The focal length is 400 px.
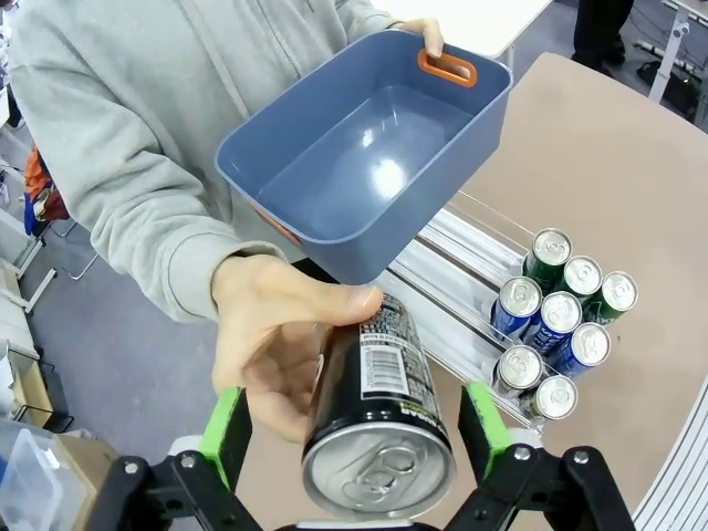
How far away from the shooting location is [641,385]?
0.482m

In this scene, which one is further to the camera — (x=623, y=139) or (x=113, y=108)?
(x=623, y=139)

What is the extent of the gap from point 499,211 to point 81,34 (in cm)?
65.8

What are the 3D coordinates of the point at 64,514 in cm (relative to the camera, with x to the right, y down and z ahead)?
(-110.4, 93.3, 99.1)

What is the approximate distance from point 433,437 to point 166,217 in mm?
302

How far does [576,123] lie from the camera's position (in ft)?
2.258

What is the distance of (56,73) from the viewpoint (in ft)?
0.957

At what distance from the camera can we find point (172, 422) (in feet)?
5.071

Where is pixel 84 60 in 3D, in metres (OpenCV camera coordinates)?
(-0.283, -0.217, 0.304)

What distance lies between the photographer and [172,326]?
1743 mm

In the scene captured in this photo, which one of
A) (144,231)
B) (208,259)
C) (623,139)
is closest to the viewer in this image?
(208,259)

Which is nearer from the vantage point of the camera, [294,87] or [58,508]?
[294,87]

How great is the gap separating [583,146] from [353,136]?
491 millimetres

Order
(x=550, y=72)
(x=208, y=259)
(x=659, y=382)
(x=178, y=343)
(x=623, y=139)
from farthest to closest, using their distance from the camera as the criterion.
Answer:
1. (x=178, y=343)
2. (x=550, y=72)
3. (x=623, y=139)
4. (x=659, y=382)
5. (x=208, y=259)

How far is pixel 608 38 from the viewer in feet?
5.282

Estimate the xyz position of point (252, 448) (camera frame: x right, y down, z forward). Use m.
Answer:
(-0.166, 0.289, 0.580)

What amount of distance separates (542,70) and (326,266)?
764 millimetres

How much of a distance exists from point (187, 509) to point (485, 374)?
20.49 inches

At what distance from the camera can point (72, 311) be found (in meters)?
1.943

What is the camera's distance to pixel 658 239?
22.07 inches

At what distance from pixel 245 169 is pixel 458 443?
0.460 meters

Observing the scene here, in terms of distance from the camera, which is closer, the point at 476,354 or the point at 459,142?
the point at 459,142

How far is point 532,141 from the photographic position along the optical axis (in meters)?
0.694
